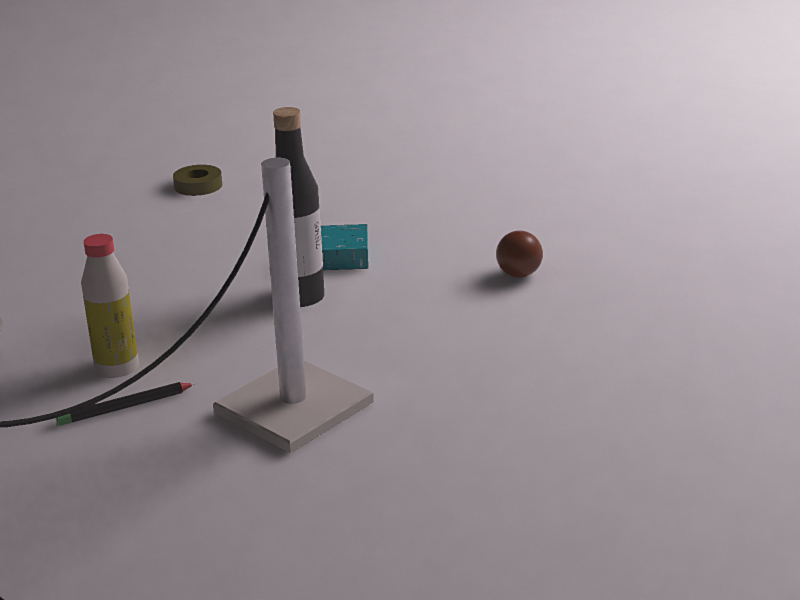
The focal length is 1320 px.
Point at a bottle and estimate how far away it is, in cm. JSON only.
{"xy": [108, 309], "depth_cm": 137.4}
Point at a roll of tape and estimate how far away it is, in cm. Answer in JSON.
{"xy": [197, 180], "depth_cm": 183.7}
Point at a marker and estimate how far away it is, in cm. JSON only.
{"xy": [124, 402], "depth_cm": 135.2}
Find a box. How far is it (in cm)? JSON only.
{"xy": [344, 246], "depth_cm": 161.9}
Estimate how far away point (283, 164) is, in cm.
121.8
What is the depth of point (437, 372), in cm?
140.6
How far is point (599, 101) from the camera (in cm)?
213.3
